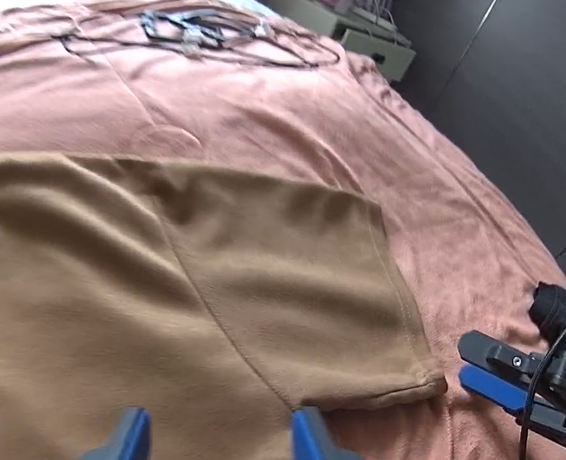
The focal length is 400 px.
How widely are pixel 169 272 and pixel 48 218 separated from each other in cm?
8.5

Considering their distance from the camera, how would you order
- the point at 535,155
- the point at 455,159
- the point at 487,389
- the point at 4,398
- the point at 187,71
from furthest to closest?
the point at 535,155
the point at 455,159
the point at 187,71
the point at 487,389
the point at 4,398

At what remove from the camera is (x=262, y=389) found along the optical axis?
0.192m

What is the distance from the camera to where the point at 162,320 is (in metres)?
0.200

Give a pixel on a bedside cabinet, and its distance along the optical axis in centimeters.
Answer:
(355,22), 116.4 centimeters

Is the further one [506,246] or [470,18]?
[470,18]

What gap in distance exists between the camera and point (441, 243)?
1.196 ft

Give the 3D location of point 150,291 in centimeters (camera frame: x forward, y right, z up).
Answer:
(21.0, -7.4, -3.4)

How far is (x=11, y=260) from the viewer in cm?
19.0

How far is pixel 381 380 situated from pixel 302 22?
49.54 inches

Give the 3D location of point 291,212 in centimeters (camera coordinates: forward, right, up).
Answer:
(30.1, 0.7, 1.3)

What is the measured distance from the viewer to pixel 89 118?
0.949 ft

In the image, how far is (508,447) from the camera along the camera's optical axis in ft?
0.760

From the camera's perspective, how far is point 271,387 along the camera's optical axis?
7.80 inches

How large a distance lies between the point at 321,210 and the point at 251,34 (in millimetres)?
363

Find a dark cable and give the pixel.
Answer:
(188, 29)

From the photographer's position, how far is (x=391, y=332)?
0.858ft

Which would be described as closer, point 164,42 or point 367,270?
point 367,270

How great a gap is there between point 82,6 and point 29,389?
57.9 centimetres
